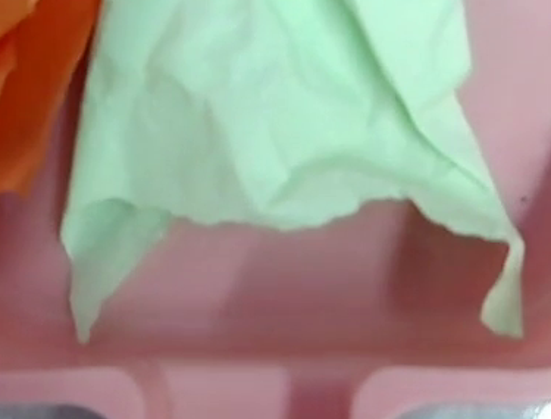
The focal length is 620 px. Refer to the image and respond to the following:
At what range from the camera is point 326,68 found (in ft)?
0.319

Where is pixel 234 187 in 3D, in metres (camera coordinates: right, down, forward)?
(-0.006, -0.003, 0.096)

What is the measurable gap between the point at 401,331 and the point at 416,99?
38 millimetres

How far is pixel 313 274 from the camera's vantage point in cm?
10.1

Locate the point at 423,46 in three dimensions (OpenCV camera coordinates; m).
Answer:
(0.024, -0.027, 0.096)

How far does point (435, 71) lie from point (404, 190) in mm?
20

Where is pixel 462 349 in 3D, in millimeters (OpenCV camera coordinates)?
(29, 21, 92)

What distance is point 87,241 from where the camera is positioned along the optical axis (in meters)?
0.099

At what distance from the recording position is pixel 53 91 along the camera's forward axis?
0.090 m

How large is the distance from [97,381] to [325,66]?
6.0 centimetres

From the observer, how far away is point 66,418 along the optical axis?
0.113 m

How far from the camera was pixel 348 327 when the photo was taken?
0.327ft

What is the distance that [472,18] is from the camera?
0.335 ft

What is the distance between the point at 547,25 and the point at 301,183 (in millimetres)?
55

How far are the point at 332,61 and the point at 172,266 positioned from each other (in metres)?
0.042

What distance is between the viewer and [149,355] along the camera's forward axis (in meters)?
0.097

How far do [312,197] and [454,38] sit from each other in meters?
0.036

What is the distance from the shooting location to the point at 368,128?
3.82 inches
